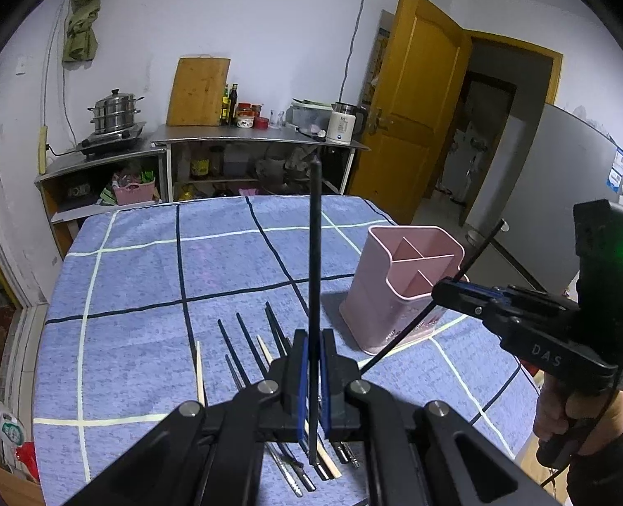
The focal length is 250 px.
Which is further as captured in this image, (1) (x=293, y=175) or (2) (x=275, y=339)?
(1) (x=293, y=175)

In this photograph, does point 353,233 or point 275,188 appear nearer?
point 353,233

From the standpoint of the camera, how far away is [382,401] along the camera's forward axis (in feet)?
0.22

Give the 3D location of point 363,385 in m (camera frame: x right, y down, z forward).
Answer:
(0.017, 0.044, 0.075)

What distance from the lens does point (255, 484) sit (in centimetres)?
4.0

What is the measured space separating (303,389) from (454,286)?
0.431 feet

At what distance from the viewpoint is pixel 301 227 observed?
535mm

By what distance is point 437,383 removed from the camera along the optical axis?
286 millimetres

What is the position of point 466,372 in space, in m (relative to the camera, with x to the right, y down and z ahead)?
(0.240, 0.179, 0.305)

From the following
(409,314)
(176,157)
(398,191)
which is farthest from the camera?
(398,191)

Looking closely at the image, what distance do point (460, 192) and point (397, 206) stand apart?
2.31 metres

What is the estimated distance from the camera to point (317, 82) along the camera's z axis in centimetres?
145.0

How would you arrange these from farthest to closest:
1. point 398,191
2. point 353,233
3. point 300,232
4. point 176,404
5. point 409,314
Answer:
point 398,191, point 353,233, point 300,232, point 409,314, point 176,404

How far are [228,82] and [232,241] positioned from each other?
1335 mm

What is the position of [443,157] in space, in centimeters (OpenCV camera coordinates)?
(181.0, -134.9, 298.7)

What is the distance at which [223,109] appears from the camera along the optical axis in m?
1.28

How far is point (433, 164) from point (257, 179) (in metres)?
1.44

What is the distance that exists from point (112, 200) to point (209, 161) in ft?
2.07

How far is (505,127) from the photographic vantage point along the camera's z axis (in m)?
1.97

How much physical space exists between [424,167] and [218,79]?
1.64 metres

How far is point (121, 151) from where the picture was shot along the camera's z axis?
2.768ft

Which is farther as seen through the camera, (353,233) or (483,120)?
(483,120)

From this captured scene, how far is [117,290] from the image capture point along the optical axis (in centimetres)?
29.8
